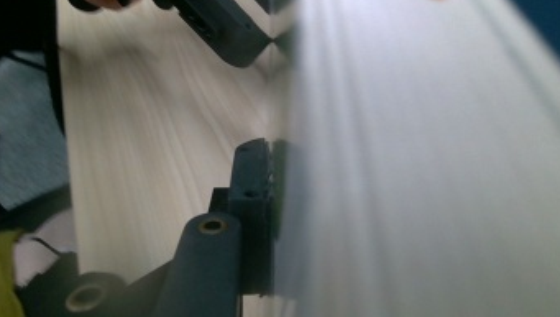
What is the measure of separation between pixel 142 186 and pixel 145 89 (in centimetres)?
7.8

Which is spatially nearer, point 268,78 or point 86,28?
point 268,78

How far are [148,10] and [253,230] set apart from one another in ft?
0.893

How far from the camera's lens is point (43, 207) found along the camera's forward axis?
358mm

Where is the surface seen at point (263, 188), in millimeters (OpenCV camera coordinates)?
(-4, 7, 81)

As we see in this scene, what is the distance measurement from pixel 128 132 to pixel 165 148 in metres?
0.031

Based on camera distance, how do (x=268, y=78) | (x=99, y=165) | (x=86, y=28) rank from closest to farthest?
(x=99, y=165), (x=268, y=78), (x=86, y=28)

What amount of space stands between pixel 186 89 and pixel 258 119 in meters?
0.058

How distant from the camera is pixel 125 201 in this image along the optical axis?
0.175 m

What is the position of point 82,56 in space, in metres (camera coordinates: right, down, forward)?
(-0.151, -0.078, 0.261)

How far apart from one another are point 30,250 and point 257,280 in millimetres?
225

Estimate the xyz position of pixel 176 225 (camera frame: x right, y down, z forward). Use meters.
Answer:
(-0.048, 0.031, 0.163)

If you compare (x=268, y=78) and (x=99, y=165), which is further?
(x=268, y=78)

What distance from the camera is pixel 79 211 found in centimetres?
17.5

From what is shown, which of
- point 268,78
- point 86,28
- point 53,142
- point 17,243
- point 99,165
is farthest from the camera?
point 53,142

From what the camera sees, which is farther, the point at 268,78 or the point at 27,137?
the point at 27,137

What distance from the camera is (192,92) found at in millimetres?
216

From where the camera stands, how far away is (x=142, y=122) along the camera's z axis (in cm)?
20.7

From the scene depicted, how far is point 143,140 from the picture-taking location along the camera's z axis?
198mm

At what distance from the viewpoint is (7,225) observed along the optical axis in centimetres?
35.1

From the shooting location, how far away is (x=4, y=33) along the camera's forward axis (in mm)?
1187

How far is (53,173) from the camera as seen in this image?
1.167 metres

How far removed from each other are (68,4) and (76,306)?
0.357 metres
